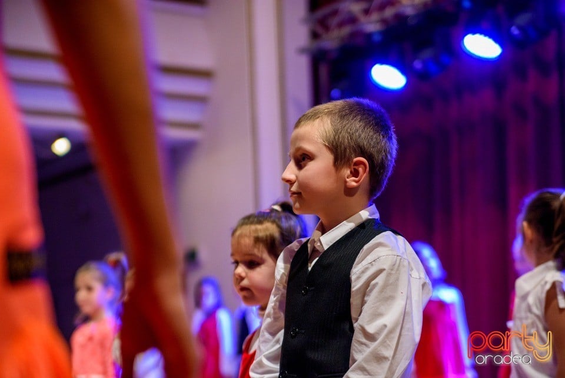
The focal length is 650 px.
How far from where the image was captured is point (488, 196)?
253 inches

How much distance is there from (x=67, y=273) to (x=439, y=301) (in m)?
7.86

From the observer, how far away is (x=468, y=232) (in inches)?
259

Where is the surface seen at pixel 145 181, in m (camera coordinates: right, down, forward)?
(-0.09, 0.00, 0.44)

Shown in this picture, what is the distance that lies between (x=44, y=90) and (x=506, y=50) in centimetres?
515

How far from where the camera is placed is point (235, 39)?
7.88 m

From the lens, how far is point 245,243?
2.33 metres

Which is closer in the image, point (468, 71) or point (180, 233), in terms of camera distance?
point (180, 233)

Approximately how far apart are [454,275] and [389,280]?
536 centimetres

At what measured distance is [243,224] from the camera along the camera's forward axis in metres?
2.40

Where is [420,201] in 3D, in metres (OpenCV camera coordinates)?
(1.51, 0.14, 7.10)

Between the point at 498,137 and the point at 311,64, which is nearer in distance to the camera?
the point at 498,137

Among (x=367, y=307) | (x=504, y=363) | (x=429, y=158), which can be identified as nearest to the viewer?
(x=367, y=307)

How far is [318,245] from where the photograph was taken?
1.77 meters

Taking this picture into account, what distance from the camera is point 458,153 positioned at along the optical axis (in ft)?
21.8

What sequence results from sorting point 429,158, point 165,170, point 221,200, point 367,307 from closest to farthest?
point 165,170 < point 367,307 < point 429,158 < point 221,200

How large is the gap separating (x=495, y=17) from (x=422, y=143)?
6.12ft

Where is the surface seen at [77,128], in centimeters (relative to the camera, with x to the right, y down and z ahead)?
(-251, -74, 793)

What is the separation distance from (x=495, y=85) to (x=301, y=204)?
5.10 metres

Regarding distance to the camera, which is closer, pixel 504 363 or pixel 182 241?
pixel 182 241

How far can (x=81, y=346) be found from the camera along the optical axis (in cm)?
479

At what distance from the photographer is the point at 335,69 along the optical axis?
7.00 meters

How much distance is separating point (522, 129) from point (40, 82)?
5.27m
